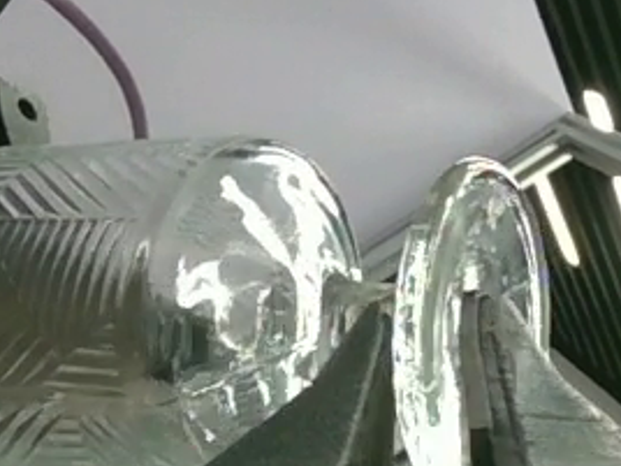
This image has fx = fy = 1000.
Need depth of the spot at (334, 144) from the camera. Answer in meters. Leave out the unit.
0.919

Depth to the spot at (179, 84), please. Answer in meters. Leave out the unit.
0.850

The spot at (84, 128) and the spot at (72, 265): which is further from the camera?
spot at (84, 128)

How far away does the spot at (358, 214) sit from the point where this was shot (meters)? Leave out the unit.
0.955

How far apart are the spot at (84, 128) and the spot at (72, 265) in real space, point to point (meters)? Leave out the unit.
0.678

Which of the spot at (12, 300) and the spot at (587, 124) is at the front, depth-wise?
spot at (12, 300)

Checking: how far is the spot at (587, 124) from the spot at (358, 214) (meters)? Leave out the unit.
0.248

